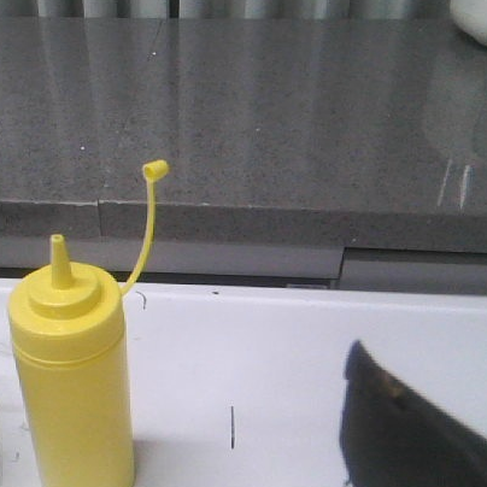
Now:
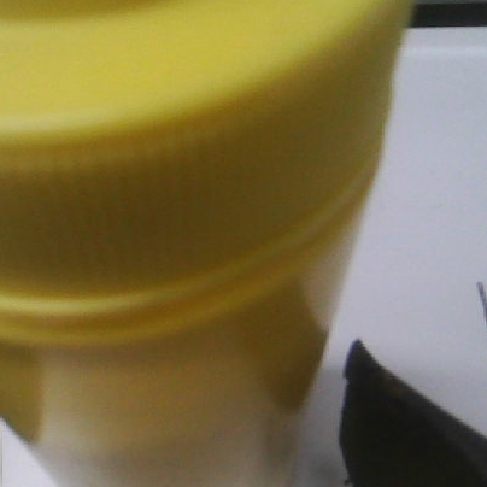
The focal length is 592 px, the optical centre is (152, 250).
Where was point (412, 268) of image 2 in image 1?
[204, 399]
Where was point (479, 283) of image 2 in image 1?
[232, 406]
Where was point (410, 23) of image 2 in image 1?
[225, 281]
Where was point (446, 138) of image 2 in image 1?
[232, 339]
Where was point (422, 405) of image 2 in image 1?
on the gripper
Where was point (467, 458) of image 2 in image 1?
on the gripper
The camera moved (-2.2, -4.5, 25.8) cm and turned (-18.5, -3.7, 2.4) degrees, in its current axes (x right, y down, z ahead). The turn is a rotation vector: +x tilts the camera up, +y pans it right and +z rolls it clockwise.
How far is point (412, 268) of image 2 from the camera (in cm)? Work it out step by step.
Match in image 1: (204, 399)
Lens distortion: small
Without the rotation = (204, 399) rotated by (18.5, 3.7, -2.4) degrees = (243, 202)
Disparity in x = 243 − 412 = -169 px
Pixels from centre = 243 − 152 = 91 px
Depth = (focal length × move right − pixels from centre × move ahead) / disparity = (592 × (-2.2) − 91 × 25.8) / (-169) = (-1302.4 − 2347.8) / (-169) = -3650.2 / (-169) = 21.6 cm
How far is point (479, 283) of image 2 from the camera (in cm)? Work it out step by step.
Match in image 1: (232, 406)
Lens distortion: small
Without the rotation = (232, 406) rotated by (18.5, 3.7, -2.4) degrees = (271, 208)
Disparity in x = 271 − 479 = -208 px
Pixels from centre = 271 − 152 = 119 px
Depth = (focal length × move right − pixels from centre × move ahead) / disparity = (592 × (-2.2) − 119 × 25.8) / (-208) = (-1302.4 − 3070.2) / (-208) = -4372.6 / (-208) = 21.0 cm
